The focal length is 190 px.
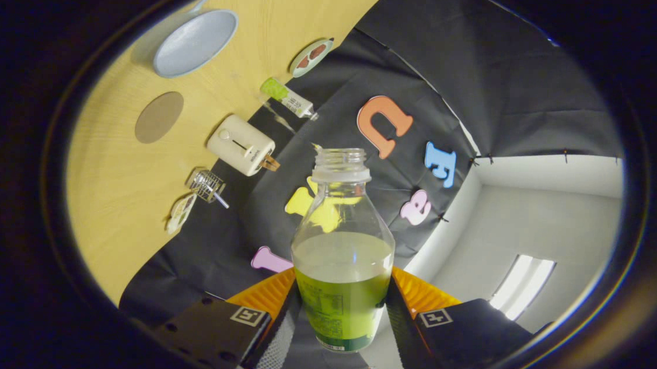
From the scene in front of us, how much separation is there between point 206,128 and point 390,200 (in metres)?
0.979

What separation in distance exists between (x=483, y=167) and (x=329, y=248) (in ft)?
6.259

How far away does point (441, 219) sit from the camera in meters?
1.234

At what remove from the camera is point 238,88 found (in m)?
0.441

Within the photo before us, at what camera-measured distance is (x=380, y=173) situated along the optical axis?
96.4cm

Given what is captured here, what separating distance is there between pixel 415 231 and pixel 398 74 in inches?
45.82

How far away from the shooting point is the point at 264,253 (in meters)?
0.855

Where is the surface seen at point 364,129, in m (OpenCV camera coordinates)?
(0.168, -0.309, 0.862)

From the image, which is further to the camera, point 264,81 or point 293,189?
point 293,189

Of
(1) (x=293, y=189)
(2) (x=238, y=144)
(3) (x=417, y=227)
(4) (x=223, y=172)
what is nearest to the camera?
(2) (x=238, y=144)

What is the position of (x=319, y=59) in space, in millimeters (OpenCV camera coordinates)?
(-55, -593, 610)

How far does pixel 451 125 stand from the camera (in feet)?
3.289

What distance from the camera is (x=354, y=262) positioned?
88 mm

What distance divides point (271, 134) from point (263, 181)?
23.0cm

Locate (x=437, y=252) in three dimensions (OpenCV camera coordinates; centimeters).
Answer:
(100.0, 72.1, 142.0)

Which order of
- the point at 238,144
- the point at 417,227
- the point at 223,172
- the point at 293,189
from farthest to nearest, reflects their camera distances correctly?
the point at 417,227 → the point at 293,189 → the point at 223,172 → the point at 238,144

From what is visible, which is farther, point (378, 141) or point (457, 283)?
point (457, 283)

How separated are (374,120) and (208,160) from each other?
78.0 cm

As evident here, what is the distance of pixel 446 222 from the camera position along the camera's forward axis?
1.338m

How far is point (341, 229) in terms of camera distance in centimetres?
9.7

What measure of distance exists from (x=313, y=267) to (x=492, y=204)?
2134 mm

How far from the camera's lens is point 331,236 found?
0.314 ft
